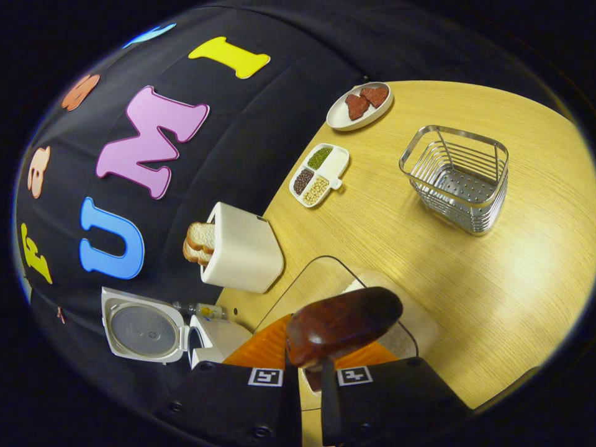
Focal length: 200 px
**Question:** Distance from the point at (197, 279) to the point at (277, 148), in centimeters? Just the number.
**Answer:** 62.3

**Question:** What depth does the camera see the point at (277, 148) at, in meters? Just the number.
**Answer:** 0.633

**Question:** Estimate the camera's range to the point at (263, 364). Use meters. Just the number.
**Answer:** 0.071

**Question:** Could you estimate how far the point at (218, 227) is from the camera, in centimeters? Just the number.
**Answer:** 38.4

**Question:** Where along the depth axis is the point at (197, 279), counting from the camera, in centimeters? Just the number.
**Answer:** 67.5

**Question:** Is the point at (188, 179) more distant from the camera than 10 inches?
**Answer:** Yes.

